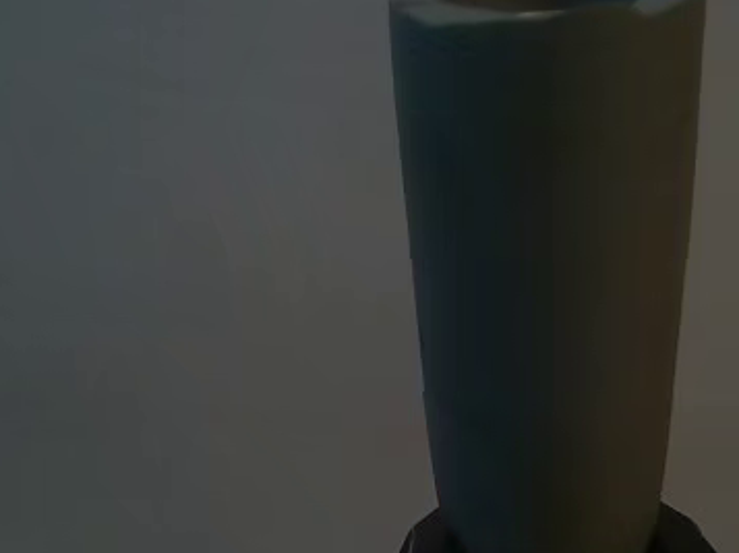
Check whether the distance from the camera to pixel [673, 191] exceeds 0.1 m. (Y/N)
N

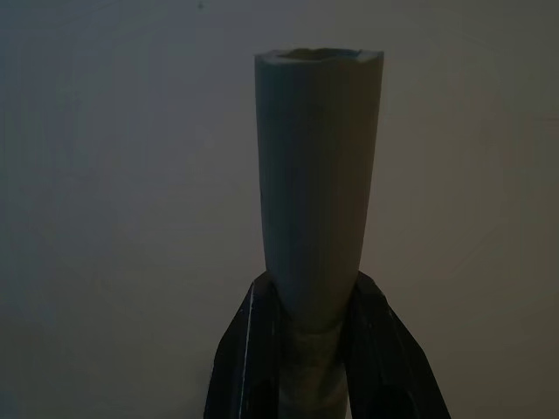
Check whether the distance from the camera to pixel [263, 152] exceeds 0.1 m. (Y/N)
N

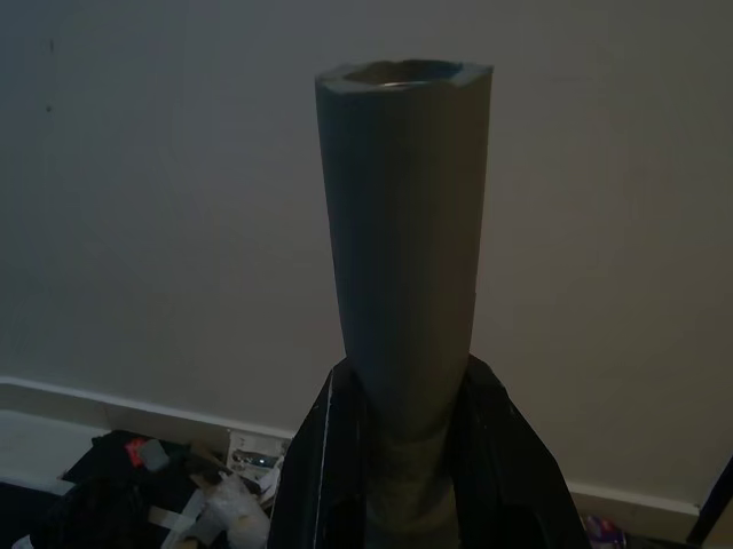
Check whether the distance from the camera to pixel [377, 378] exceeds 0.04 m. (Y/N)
Y

